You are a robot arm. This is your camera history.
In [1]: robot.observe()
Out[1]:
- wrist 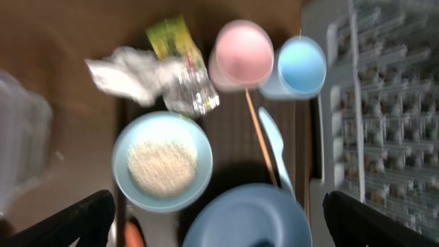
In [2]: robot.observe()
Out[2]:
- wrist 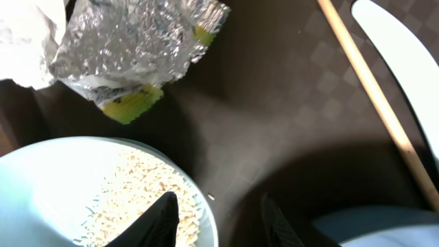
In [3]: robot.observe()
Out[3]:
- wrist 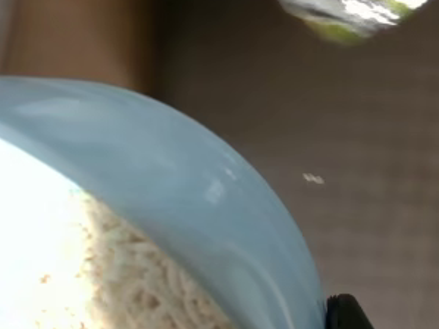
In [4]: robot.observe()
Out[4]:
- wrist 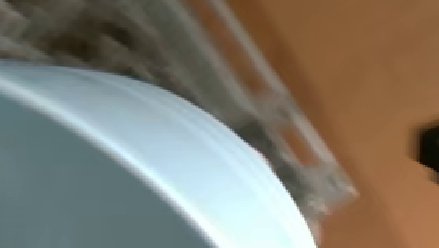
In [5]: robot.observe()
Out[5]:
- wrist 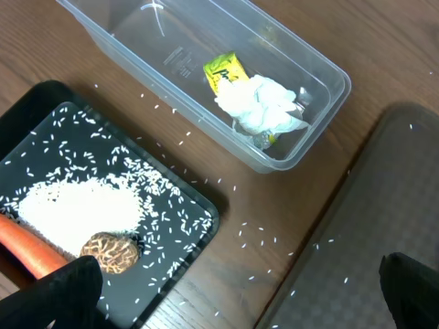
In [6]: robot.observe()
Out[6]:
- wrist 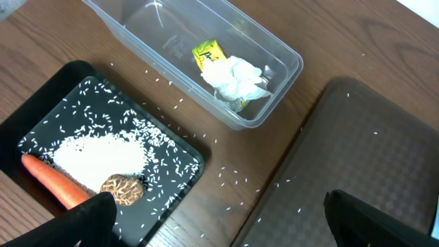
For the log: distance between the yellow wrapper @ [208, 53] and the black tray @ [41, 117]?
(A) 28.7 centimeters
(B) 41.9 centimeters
A
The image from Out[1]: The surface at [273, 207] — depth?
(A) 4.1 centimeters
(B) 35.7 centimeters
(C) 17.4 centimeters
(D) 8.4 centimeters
B
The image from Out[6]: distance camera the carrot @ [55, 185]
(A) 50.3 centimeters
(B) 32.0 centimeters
B
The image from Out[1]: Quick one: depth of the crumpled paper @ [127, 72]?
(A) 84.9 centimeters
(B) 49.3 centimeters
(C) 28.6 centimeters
C
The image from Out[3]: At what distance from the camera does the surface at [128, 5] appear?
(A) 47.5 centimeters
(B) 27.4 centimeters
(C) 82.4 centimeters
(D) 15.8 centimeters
B
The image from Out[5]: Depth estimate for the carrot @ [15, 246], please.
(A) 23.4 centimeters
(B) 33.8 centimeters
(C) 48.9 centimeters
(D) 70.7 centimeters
B
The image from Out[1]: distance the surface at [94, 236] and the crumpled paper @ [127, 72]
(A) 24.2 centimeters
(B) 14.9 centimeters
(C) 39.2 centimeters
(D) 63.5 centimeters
A
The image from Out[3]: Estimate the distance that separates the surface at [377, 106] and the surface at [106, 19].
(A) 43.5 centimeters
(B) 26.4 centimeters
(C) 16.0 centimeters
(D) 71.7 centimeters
C
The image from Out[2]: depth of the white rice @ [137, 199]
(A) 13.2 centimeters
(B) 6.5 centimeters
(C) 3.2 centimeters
A
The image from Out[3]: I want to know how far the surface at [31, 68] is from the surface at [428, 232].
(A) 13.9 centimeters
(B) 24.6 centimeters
B
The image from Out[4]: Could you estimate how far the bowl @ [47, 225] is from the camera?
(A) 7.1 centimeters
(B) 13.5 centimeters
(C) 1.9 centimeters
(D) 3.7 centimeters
B
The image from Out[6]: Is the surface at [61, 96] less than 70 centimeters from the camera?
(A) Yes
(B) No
A
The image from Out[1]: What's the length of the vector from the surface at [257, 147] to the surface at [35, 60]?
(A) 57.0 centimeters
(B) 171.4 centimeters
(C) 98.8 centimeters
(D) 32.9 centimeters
D
